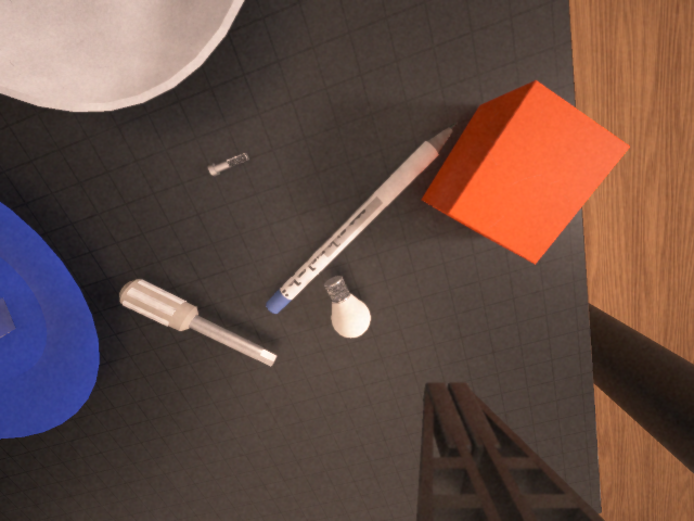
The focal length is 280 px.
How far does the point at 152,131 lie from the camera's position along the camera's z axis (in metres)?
0.149

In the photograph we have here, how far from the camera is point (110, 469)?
23.2 centimetres

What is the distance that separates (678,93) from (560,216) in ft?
4.660

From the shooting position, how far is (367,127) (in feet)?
0.483

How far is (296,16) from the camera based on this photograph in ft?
0.434

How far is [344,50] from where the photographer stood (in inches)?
5.37

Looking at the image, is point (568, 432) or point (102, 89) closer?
point (102, 89)

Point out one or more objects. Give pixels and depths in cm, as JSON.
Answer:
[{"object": "pen", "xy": [359, 219], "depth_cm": 15.3}, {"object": "bolt", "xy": [227, 164], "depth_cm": 14.9}, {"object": "bulb", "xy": [346, 309], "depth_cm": 16.0}, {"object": "block", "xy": [524, 169], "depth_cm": 10.9}, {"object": "screwdriver", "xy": [184, 317], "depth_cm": 16.7}]

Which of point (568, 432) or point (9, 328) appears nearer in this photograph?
point (9, 328)

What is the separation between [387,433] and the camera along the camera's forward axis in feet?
0.708

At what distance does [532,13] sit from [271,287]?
192 millimetres

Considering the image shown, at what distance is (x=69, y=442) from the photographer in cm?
22.2

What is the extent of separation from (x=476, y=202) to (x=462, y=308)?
89mm

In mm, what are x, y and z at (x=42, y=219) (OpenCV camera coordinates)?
(-177, -24, 165)

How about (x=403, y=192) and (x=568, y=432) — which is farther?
(x=568, y=432)

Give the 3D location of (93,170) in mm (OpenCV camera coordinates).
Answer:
(-139, -49, 156)

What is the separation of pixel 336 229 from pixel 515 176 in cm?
9.1

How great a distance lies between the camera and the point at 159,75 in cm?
12.1
